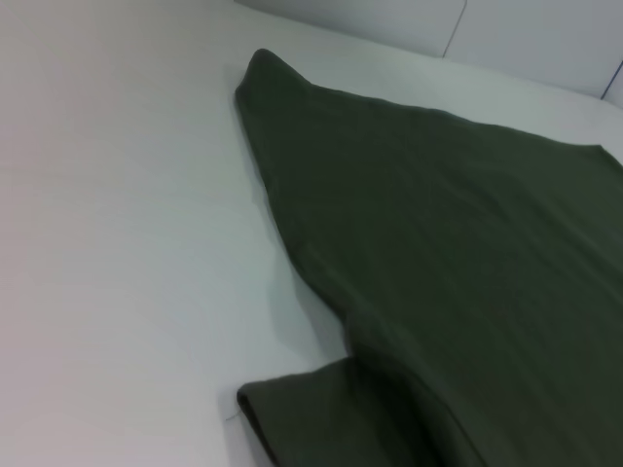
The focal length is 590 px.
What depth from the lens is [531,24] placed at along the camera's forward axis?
1.016 meters

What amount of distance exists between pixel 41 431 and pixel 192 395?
5.7cm

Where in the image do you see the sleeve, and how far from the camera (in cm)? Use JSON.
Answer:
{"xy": [303, 419], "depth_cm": 24.6}

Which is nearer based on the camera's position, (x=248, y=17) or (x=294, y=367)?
(x=294, y=367)

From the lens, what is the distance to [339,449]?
0.788 ft

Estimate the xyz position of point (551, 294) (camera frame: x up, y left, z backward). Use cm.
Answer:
(-3.9, -17.0, -41.3)

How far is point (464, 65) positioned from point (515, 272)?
671 millimetres

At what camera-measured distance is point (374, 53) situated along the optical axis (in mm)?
874

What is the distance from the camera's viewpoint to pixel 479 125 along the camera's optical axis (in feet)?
2.341

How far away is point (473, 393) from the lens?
296 millimetres

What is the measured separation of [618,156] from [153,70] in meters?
0.629

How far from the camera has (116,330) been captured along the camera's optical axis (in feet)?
0.847

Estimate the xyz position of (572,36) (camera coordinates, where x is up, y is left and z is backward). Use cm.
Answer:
(35.5, -47.2, -105.5)

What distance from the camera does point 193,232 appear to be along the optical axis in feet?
1.118

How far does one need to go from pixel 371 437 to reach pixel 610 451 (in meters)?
0.129

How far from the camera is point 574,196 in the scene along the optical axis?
611mm

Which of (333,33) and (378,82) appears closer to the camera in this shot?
(378,82)

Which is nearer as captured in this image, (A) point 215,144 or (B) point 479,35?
(A) point 215,144
